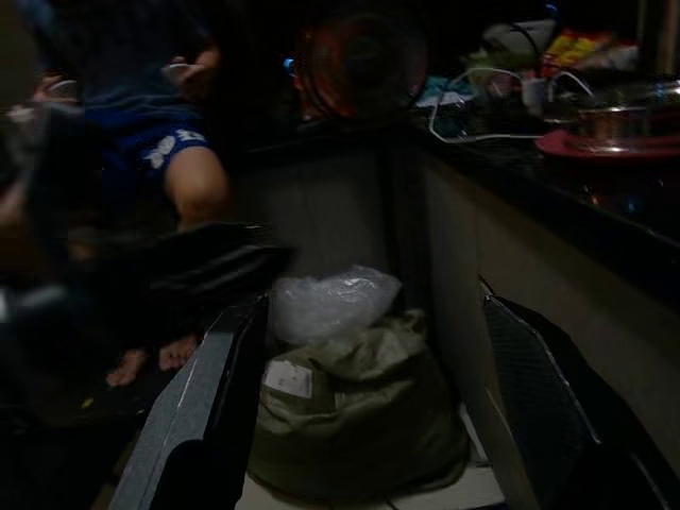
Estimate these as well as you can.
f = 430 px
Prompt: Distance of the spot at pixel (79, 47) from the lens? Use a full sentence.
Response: The camera sees the spot at pixel (79, 47) at a depth of 100.4 cm.

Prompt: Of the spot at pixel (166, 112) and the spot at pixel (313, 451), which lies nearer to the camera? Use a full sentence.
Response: Comparing how far the spot at pixel (166, 112) and the spot at pixel (313, 451) are from the camera, the nearer is the spot at pixel (313, 451).

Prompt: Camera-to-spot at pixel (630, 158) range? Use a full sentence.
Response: The photo places the spot at pixel (630, 158) at a depth of 41.2 cm.

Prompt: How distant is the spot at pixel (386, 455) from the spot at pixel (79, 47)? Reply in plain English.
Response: Straight-line distance, the spot at pixel (79, 47) to the spot at pixel (386, 455): 114.9 cm.

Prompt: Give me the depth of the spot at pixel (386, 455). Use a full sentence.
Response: In camera coordinates, the spot at pixel (386, 455) has a depth of 90.5 cm.

